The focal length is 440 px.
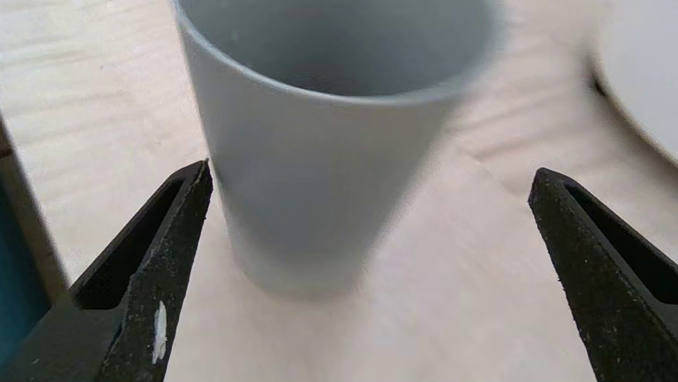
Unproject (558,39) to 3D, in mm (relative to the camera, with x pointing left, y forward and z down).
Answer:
(-160, 324, -110)

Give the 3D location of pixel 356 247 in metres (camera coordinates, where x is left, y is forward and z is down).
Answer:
(-0.006, 0.148, 0.019)

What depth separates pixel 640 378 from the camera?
82 millimetres

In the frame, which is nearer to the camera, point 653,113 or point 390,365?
point 390,365

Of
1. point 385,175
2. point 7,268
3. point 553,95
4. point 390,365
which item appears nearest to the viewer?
point 385,175

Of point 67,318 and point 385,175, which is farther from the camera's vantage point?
point 385,175

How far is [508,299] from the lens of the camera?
19.2cm

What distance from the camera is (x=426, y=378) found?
0.544 feet

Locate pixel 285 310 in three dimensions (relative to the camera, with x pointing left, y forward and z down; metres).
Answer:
(0.021, 0.174, 0.047)

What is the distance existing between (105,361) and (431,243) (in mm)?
155

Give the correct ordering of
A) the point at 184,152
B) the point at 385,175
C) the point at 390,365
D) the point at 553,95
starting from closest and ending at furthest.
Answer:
the point at 385,175, the point at 390,365, the point at 184,152, the point at 553,95

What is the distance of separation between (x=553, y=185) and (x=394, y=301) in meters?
0.087

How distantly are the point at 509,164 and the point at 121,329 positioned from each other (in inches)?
8.45

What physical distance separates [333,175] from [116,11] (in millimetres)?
243

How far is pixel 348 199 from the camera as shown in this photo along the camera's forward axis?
0.117 metres

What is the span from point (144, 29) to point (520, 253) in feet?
0.810

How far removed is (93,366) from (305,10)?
113 mm

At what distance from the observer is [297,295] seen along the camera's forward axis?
0.178 metres

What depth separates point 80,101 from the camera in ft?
0.735

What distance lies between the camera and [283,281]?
6.60 inches

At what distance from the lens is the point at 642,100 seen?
0.827 feet

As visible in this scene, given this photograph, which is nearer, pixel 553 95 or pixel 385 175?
pixel 385 175

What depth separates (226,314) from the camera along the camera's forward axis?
0.554 feet
